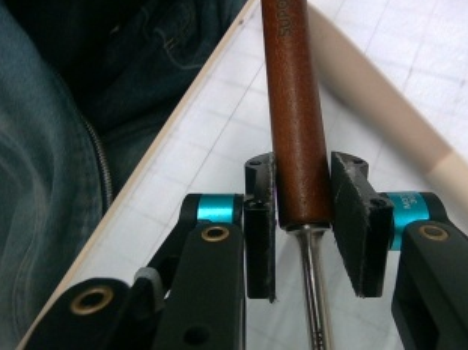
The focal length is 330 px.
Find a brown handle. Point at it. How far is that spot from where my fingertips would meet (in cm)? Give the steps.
Where the fingertips would meet: pixel (295, 188), depth ≈ 11.2 cm
Brown handle: pixel (303, 187), depth ≈ 8.8 cm
Forward = object depth - fingertip depth = 8.8 - 11.2 = -2.4 cm
Right of the fingertips ≈ 0.0 cm
Down from the fingertips ≈ -0.2 cm
Straight-line distance = √(forward² + right² + down²) = √((-2.4)² + 0.0² + (-0.2)²) = 2.4 cm
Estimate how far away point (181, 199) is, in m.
0.146
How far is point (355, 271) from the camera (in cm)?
7.9
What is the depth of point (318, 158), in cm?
9.2
